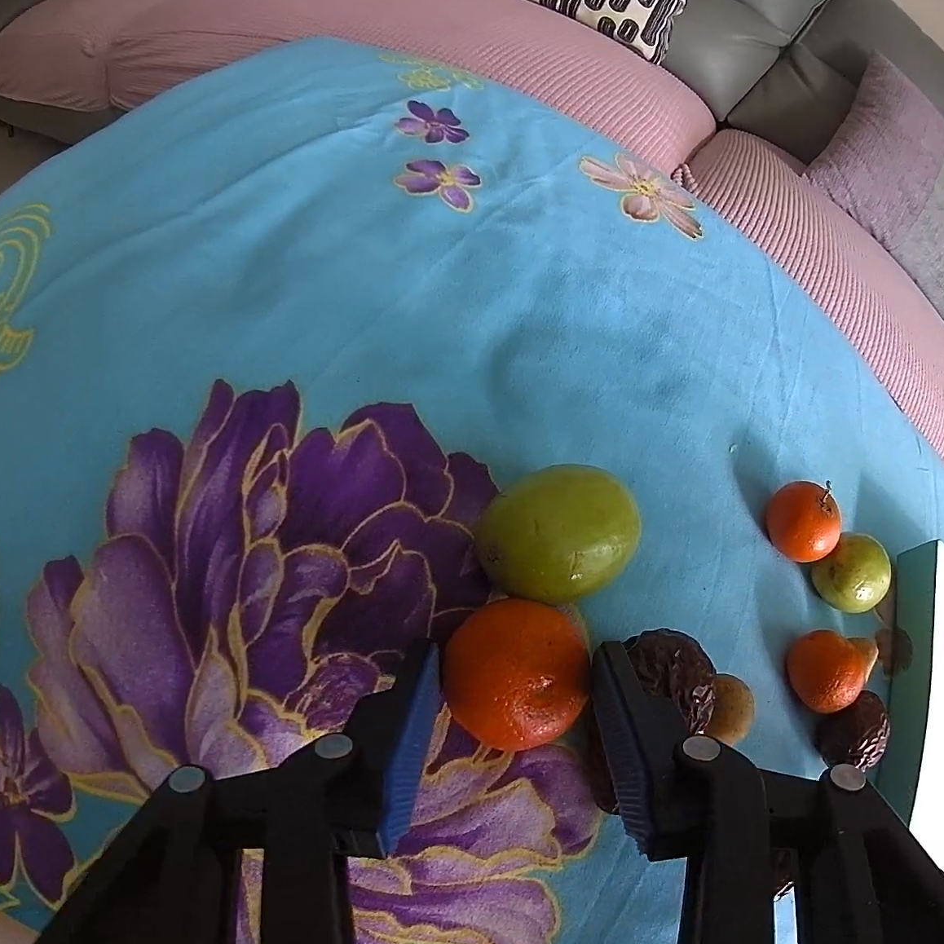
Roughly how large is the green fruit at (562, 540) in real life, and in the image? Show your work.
Actual size ≈ 3.5 cm
Opposite edges: (529, 474), (588, 593)
Size in the image = √((588 − 529)² + (593 − 474)²) = 133 px
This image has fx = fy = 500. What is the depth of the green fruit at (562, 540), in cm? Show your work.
Distance from the camera = focal length × actual size / size in the image = 500 × 3.5 / 133 = 13.2 cm
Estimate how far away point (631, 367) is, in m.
0.19
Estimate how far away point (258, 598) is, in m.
0.12
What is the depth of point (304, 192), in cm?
16.1
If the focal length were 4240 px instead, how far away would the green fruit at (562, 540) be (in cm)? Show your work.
Distance from the camera = focal length × actual size / size in the image = 4240 × 3.5 / 133 = 111.6 cm
